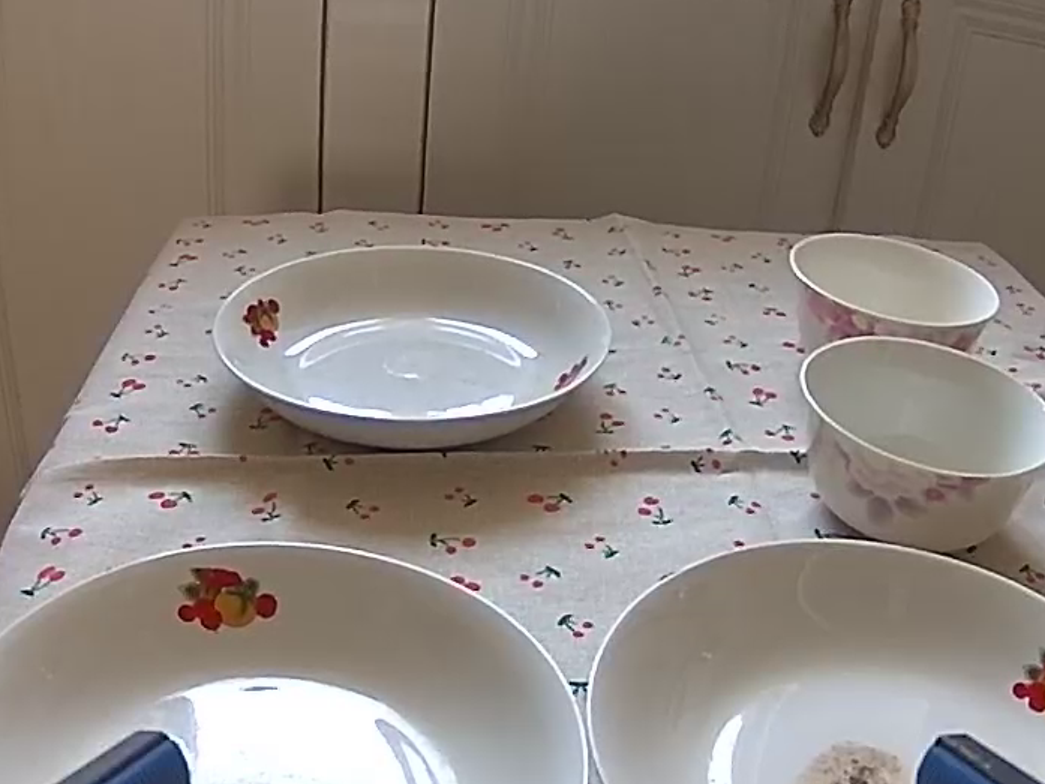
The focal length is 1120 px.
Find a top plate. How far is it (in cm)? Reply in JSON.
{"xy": [396, 342], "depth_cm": 54.8}
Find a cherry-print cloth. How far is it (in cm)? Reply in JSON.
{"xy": [670, 463], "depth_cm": 46.5}
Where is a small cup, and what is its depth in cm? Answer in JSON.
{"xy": [912, 409], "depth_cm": 46.8}
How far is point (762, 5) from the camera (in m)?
0.873
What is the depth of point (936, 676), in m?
0.354
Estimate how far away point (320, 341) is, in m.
0.536
